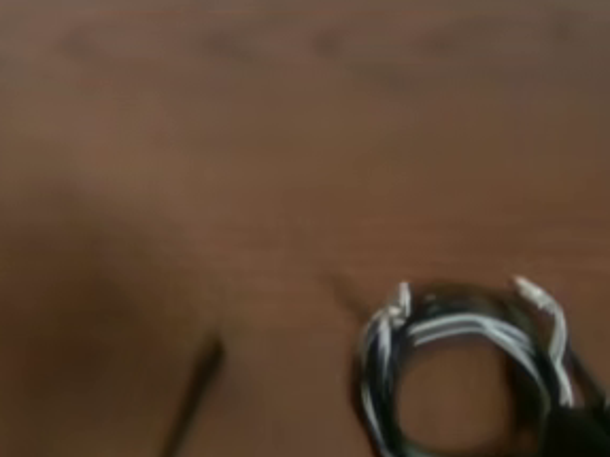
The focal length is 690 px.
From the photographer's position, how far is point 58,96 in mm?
468

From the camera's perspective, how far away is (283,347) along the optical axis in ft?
1.336

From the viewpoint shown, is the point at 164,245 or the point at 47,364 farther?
the point at 164,245

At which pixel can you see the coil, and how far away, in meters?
(466, 413), 0.415 meters

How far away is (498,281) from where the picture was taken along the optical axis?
47.4 cm

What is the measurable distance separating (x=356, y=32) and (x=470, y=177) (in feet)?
0.534

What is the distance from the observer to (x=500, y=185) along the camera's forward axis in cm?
52.2

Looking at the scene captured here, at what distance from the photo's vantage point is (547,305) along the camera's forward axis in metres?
0.472

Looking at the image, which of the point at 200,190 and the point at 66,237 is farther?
the point at 200,190

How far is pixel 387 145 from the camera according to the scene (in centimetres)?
51.8

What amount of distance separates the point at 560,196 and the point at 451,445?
223 mm

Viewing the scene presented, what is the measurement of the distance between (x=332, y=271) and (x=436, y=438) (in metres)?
0.115

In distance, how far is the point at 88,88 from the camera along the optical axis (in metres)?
0.478

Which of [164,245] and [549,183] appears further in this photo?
[549,183]

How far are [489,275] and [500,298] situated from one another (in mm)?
17

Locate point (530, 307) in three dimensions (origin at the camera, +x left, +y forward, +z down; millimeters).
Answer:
(-145, 468, 51)

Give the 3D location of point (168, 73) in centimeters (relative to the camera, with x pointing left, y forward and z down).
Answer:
(10.3, 50.5, -11.6)

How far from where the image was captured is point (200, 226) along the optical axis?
439mm

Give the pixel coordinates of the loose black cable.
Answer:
(205, 368)
